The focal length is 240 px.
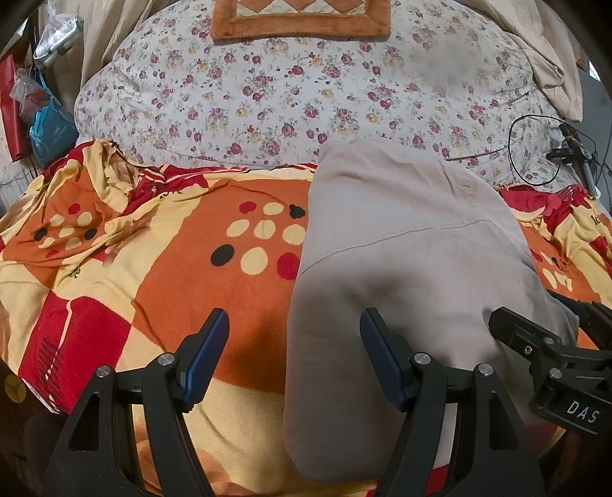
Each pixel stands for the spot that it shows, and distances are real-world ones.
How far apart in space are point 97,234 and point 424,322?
49.0 cm

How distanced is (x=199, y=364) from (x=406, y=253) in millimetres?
140

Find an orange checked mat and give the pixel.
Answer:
[301,19]

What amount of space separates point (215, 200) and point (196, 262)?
5.74 inches

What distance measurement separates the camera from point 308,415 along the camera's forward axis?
0.103 metres

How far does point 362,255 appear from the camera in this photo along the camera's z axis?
16.0 centimetres

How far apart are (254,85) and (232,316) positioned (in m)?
0.451

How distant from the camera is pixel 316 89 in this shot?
1.292 feet

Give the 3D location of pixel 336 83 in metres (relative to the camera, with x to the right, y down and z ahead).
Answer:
(0.083, -0.345, 0.389)

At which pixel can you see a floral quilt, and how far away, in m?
[306, 88], 0.395 m

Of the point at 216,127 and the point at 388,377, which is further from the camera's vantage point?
the point at 216,127

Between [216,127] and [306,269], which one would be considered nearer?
[306,269]

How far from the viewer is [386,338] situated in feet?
0.283

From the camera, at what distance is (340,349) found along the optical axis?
0.408ft

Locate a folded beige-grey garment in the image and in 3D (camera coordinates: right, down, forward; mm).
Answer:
[413,263], at (78, 8, 143)

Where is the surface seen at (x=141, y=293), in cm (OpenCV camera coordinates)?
(-16.5, 4.5, 21.1)

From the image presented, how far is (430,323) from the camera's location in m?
0.115

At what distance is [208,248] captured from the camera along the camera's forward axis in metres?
0.261

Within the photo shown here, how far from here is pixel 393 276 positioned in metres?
0.143

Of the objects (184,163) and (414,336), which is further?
(184,163)
